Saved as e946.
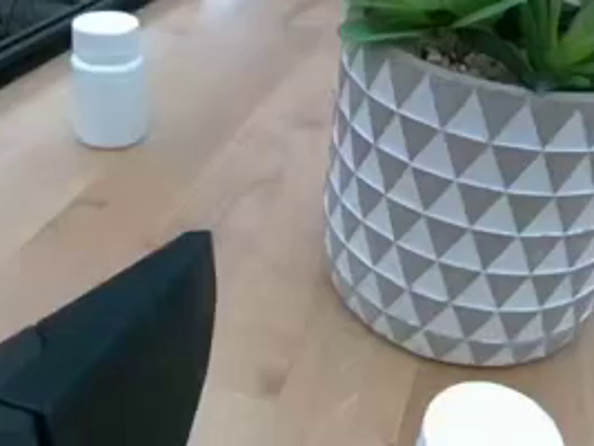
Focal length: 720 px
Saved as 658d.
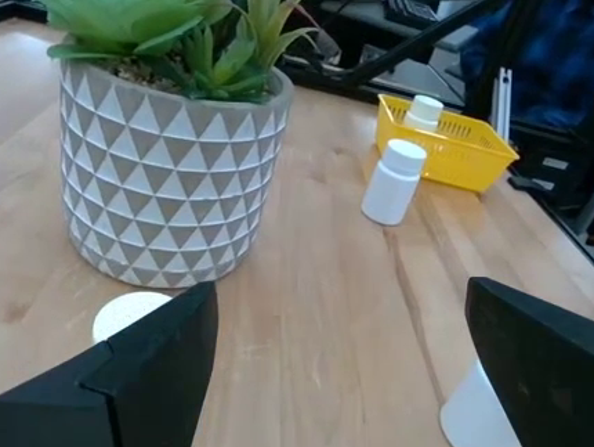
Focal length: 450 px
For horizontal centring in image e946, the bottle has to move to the right.
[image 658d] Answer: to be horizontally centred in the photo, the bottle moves left.
